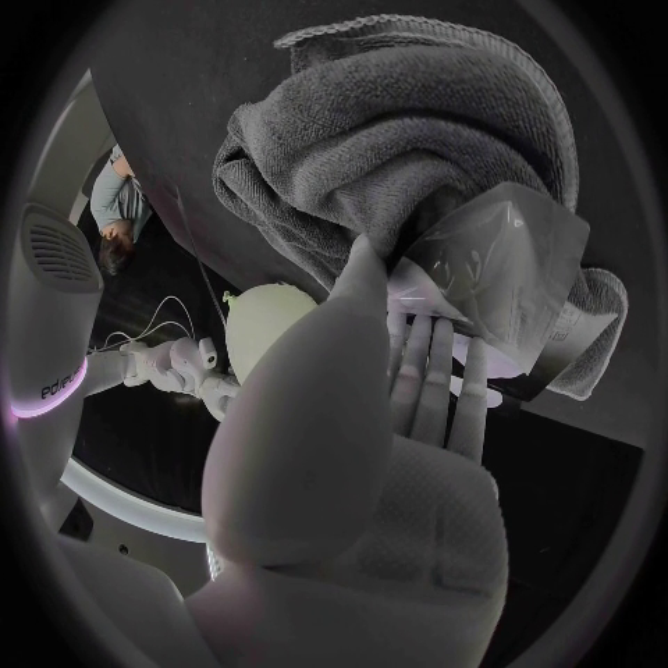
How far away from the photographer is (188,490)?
1055 mm

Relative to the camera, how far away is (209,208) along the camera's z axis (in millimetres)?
182

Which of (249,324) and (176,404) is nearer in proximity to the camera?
(249,324)

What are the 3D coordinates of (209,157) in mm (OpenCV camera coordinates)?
(-104, -117, 109)

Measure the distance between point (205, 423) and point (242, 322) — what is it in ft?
4.269

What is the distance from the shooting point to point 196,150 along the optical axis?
10.2cm

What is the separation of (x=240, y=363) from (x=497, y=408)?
0.373 meters

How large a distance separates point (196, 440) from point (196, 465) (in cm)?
19.7

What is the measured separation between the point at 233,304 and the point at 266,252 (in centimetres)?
7.7

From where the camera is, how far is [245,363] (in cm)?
23.8

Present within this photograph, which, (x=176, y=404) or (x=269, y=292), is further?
(x=176, y=404)

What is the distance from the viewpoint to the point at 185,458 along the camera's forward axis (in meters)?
1.033

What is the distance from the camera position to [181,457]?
101.3 cm

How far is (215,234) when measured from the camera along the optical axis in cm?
25.5

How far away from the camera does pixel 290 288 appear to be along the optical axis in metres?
0.265

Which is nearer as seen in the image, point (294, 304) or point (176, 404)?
point (294, 304)

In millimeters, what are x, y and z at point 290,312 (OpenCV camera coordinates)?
(-61, -24, 248)
